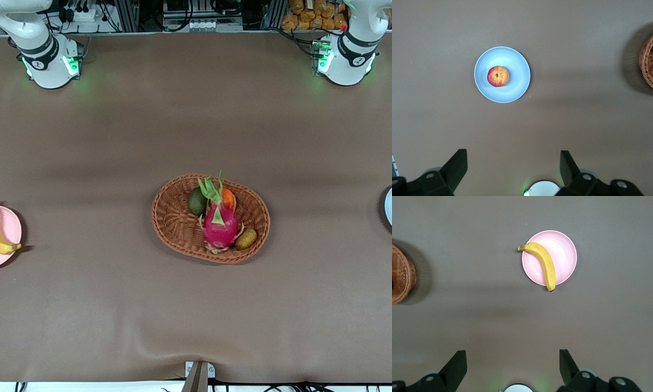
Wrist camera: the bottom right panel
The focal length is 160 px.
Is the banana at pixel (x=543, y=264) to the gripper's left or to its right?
Right.
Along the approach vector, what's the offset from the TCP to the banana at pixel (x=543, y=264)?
Approx. 40.7 cm.
